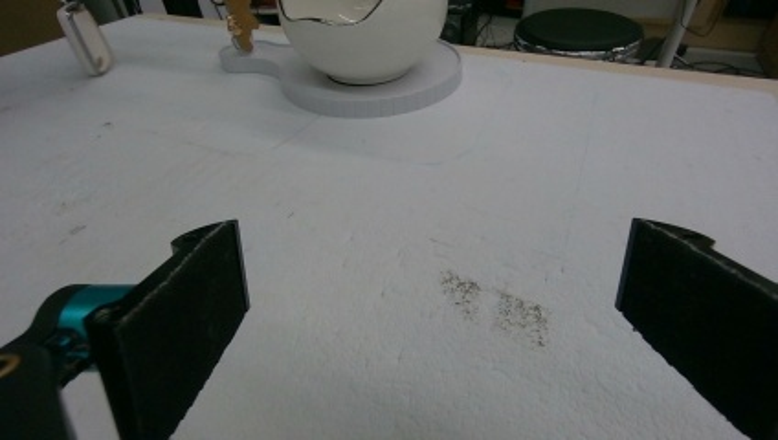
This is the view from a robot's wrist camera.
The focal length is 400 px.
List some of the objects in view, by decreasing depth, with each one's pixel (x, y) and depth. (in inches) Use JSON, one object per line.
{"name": "black round stool", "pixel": [575, 32], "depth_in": 39.6}
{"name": "white ceramic bowl", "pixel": [347, 41], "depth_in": 11.2}

